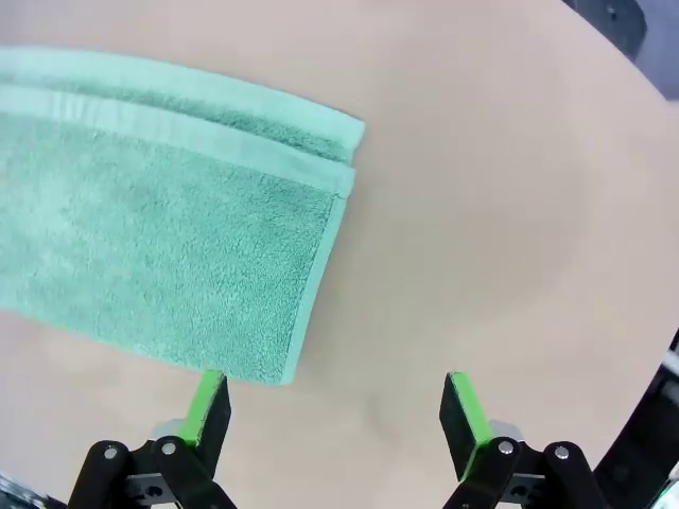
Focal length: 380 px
Can you tell me whether the spot at pixel (560, 196) or the spot at pixel (569, 360) is closer to the camera?
A) the spot at pixel (569, 360)
B) the spot at pixel (560, 196)
Answer: B)
Find the distance between the spot at pixel (559, 28) and the spot at pixel (334, 23).
A) 16.7 centimetres
B) 8.2 centimetres
C) 11.7 centimetres
D) 23.8 centimetres
Answer: A)
Of the two, the spot at pixel (334, 23) and the spot at pixel (666, 312), which is closest to the camera?
A) the spot at pixel (334, 23)
B) the spot at pixel (666, 312)
Answer: A)
closer one? the spot at pixel (29, 112) / the spot at pixel (594, 325)
A) the spot at pixel (594, 325)
B) the spot at pixel (29, 112)
Answer: B)
For this image, determine the depth of the spot at pixel (559, 28).
A) 41.6 centimetres
B) 21.0 centimetres
Answer: B)
Could you work out the distance between the spot at pixel (560, 196) and the spot at pixel (569, 360)?
A) 15.3 centimetres
B) 29.6 centimetres
Answer: A)
